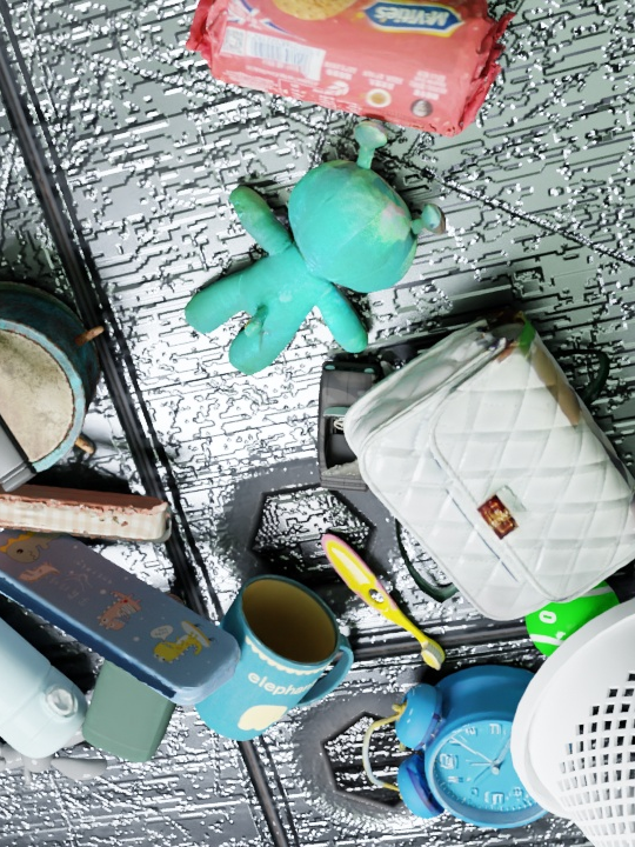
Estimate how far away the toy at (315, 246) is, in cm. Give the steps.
Endpoints: (385, 129), (231, 363)
Actual size ≈ 17.3 cm
Apparent size = √((385 − 231)² + (363 − 129)²) = 280 px
Focal length ≈ 1080 px
Distance from the camera = focal length × actual size / apparent size = 1080 × 17.3 / 280 = 66.7 cm
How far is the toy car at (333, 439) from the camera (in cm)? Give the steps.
Endpoints: (353, 361), (337, 491)
Actual size ≈ 8.8 cm
Apparent size = √((353 − 337)² + (491 − 361)²) = 131 px
Distance from the camera = focal length × actual size / apparent size = 1080 × 8.8 / 131 = 72.5 cm
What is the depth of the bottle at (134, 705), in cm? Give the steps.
Endpoints: (90, 697), (164, 734)
Actual size ≈ 6.3 cm
Apparent size = √((164 − 90)² + (734 − 697)²) = 83 px
Distance from the camera = focal length × actual size / apparent size = 1080 × 6.3 / 83 = 82.0 cm
